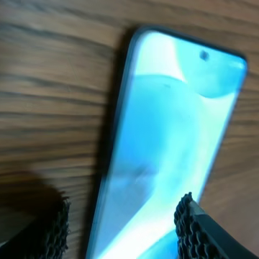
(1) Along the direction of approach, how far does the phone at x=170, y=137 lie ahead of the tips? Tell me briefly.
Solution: The approach-axis offset between the TCP and the phone at x=170, y=137 is 2.0 cm.
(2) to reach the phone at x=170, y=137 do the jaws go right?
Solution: yes
